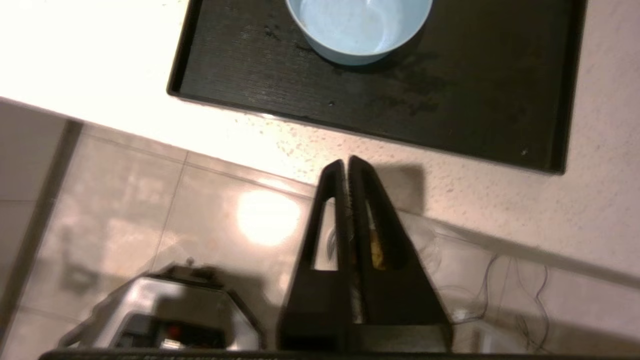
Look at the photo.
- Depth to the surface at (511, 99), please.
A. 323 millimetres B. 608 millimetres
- A.
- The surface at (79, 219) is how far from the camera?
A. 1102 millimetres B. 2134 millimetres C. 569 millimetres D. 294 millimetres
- A.
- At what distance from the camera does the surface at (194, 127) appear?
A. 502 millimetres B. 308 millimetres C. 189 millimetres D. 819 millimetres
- B.
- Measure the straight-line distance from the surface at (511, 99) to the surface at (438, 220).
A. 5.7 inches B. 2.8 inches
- A.
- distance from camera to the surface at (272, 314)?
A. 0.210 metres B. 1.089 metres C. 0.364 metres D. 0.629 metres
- B.
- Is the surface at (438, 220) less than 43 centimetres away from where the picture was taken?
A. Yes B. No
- A.
